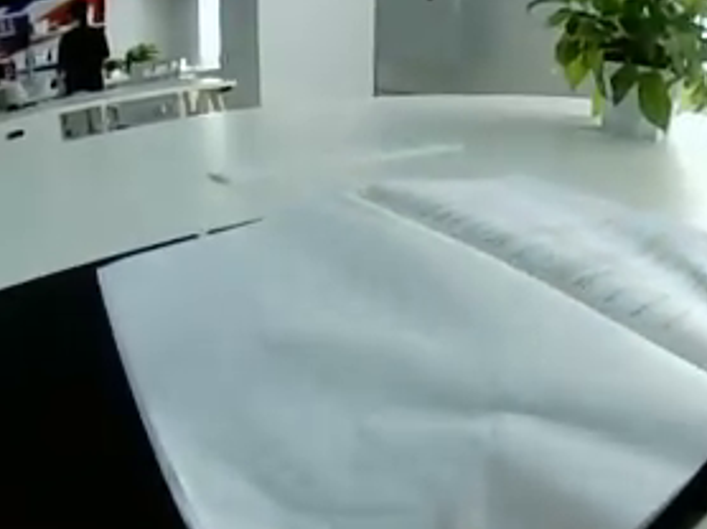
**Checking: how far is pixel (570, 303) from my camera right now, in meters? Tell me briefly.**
I'd say 0.228 meters.

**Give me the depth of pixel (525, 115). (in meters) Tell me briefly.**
It's about 0.964 meters away.

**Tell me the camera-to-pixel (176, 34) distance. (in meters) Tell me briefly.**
Close to 6.274 meters.

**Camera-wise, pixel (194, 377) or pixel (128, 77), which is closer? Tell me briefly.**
Going with pixel (194, 377).

